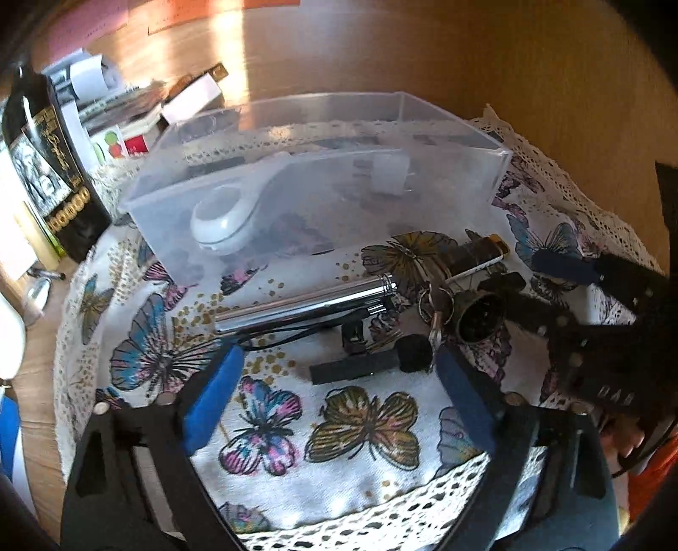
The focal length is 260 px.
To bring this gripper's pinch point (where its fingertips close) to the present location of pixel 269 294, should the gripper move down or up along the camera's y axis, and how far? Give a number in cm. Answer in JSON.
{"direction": "up", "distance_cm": 2.3}

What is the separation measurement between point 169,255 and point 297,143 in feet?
0.726

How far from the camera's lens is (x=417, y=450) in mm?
98

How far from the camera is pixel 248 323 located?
12.9 centimetres

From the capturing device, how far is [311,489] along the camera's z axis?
8.5cm

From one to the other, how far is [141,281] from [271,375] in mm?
123

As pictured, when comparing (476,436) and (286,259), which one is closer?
(476,436)

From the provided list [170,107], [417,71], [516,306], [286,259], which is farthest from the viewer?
[417,71]

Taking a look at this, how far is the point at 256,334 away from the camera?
0.431 feet

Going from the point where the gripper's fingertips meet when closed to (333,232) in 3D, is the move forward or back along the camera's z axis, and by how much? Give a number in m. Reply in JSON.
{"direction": "forward", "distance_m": 0.033}

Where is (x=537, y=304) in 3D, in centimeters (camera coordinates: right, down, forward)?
(10.4, 1.6, 10.7)

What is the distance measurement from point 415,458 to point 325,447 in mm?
42

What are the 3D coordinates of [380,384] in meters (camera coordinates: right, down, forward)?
(0.020, 0.054, 0.119)

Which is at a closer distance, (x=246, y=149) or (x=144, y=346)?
(x=144, y=346)

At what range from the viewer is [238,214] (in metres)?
0.126

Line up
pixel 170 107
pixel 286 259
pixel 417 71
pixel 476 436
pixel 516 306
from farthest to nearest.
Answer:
1. pixel 417 71
2. pixel 170 107
3. pixel 286 259
4. pixel 516 306
5. pixel 476 436

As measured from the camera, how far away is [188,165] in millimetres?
228

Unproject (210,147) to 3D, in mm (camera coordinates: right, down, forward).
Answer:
(-140, -137, 234)

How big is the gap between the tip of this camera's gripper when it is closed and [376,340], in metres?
0.021

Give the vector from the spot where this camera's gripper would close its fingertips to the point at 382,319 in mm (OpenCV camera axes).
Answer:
(24, -9, 13)

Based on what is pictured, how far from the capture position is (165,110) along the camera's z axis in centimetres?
19.8

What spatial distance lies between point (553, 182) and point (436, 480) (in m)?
0.400

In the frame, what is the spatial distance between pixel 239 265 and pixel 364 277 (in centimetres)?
8.0

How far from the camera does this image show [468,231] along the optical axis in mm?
195

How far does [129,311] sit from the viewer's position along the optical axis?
5.20 inches

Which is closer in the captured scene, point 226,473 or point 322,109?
point 226,473

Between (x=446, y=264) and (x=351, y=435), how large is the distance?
11.8 cm
